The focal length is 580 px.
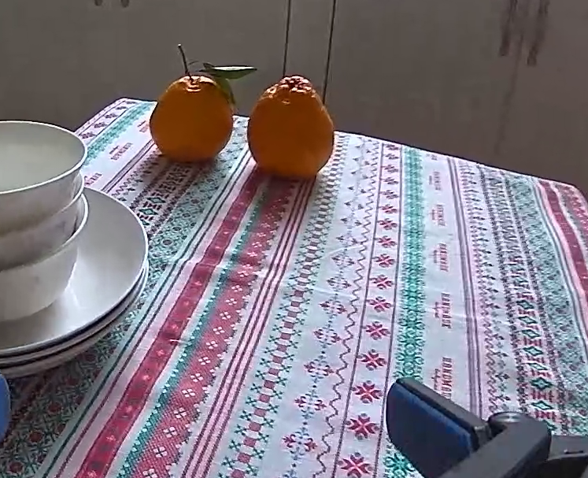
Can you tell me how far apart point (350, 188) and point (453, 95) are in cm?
69.8

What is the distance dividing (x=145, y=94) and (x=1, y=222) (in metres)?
1.031

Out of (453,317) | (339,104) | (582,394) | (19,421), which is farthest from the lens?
(339,104)

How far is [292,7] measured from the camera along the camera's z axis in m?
1.093

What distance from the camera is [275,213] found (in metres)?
0.496

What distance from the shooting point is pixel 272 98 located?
1.676ft

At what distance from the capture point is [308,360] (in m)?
0.357

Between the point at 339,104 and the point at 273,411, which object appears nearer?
the point at 273,411

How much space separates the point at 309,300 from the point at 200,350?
91 millimetres

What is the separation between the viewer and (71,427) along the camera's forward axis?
284 mm

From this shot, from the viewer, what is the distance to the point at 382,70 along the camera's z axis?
3.739 feet

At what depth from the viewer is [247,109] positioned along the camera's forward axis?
47.68 inches

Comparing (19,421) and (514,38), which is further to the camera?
(514,38)

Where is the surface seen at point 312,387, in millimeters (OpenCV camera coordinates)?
(12, 87, 338)

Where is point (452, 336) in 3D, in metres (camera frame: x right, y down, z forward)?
(0.111, 0.066, 0.393)

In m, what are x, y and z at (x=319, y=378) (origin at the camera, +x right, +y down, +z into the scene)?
(0.016, 0.083, 0.345)

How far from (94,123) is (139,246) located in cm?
31.2

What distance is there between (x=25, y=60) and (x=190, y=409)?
116.7 cm

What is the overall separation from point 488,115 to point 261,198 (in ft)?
2.648

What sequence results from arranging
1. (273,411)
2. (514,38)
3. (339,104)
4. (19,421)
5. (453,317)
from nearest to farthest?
1. (19,421)
2. (273,411)
3. (453,317)
4. (514,38)
5. (339,104)

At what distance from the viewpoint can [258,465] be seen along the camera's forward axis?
0.931 feet

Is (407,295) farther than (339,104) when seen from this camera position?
No

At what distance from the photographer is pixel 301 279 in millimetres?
422
